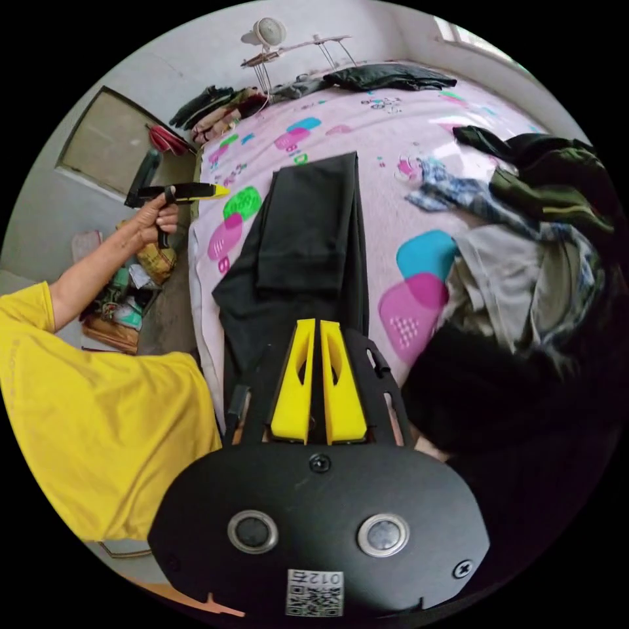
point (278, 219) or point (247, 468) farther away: Point (278, 219).
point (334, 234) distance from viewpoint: 0.314 meters.
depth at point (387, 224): 0.310 meters.
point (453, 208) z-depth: 0.265 meters.
